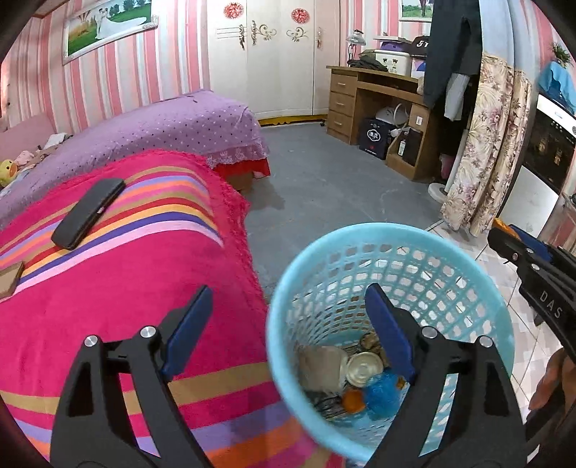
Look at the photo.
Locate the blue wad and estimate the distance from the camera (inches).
(383, 390), 9.4 in
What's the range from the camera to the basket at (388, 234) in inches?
about 9.7 in
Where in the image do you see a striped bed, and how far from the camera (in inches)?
(108, 273), 6.7 in
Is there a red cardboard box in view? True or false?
false
